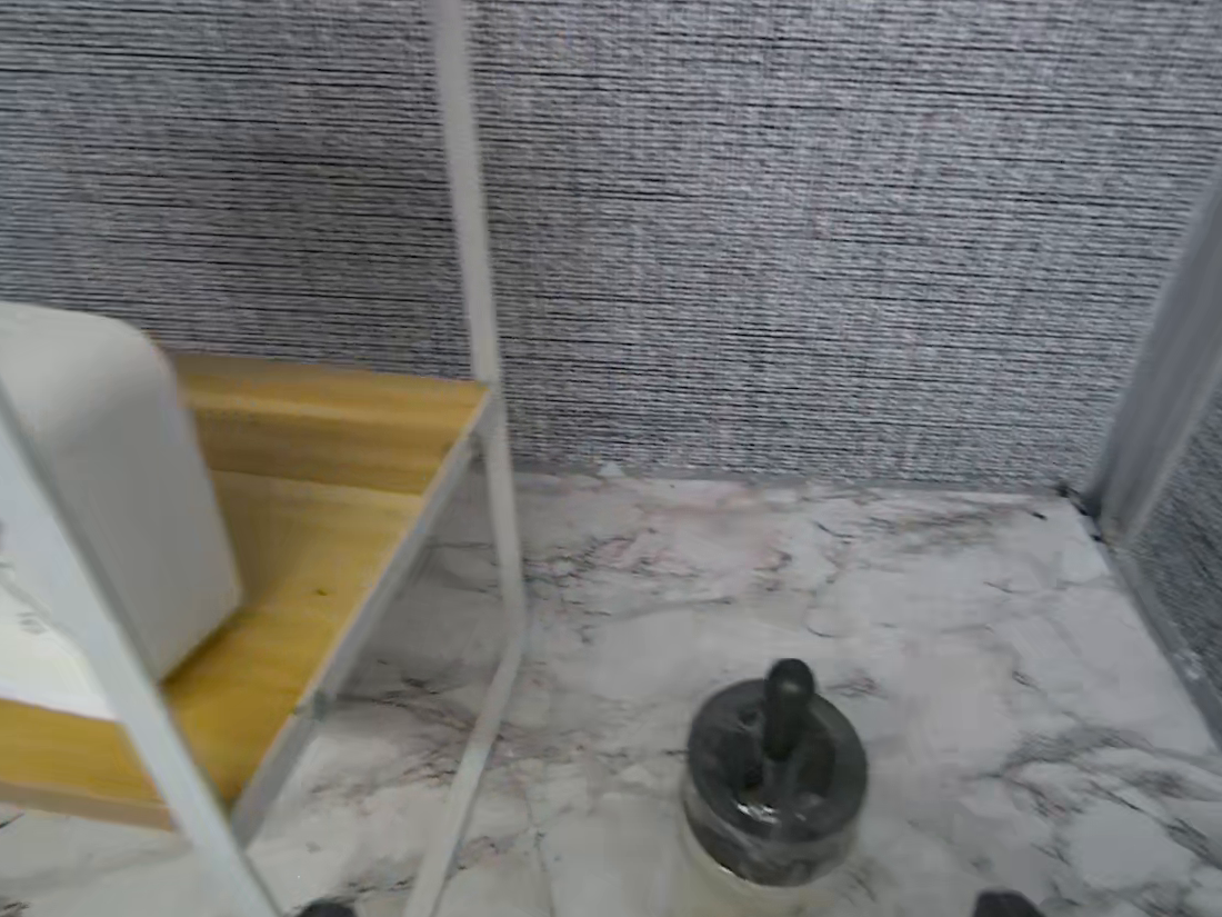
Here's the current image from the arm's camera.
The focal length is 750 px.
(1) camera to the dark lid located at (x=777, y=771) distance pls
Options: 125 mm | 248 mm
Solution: 248 mm
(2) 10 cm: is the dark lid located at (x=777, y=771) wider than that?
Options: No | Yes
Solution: No
